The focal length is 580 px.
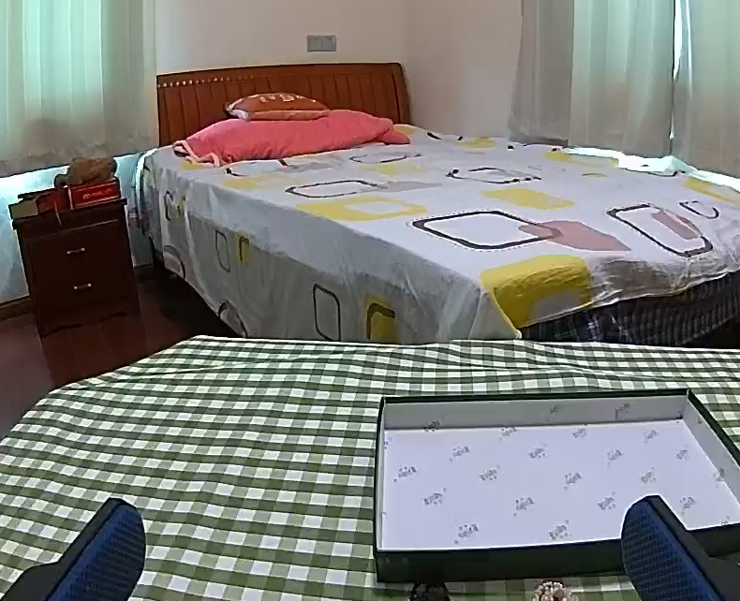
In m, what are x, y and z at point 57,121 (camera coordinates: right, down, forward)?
(-1.336, -0.789, 2.137)

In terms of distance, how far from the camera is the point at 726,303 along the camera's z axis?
124.8 centimetres

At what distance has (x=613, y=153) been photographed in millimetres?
2074

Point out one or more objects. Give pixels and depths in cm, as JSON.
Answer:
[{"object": "bed", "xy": [432, 227], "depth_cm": 104.0}, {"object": "nightstand", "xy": [76, 264], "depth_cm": 207.4}]

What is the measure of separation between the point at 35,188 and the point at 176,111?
728mm

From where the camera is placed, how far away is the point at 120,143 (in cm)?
230.6

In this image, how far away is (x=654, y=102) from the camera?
1.83 metres

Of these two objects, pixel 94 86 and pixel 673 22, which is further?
pixel 94 86

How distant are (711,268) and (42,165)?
7.986 feet

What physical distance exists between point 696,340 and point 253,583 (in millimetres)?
1199

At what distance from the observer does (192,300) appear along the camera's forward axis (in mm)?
2345

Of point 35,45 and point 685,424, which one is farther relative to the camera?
point 35,45

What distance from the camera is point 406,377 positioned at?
0.67 meters

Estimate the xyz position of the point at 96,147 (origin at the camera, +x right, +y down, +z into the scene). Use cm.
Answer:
(-119.0, -68.5, 226.8)

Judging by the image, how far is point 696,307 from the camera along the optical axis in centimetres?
114.2

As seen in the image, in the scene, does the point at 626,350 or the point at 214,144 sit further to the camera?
the point at 214,144

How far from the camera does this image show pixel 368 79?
299.0 centimetres

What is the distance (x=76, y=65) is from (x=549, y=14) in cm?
199.8
